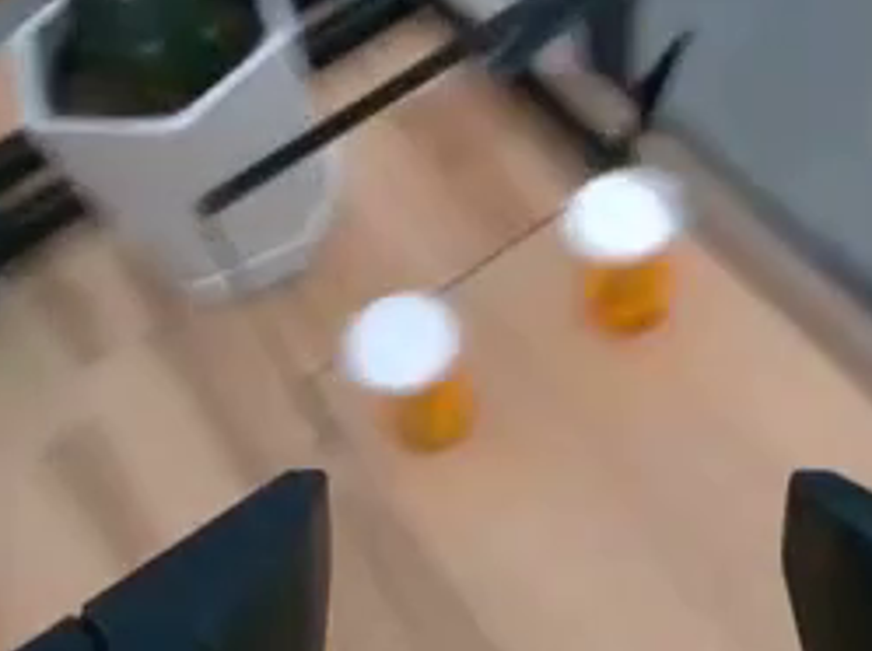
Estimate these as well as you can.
<question>How wide do my fingers need to spread to hold the round white cap @ (x=625, y=218)? In cm, please.</question>
<answer>4.6 cm</answer>
<question>Along the viewing direction, how far away is the round white cap @ (x=625, y=218)? In cm, please.</question>
<answer>47.6 cm</answer>
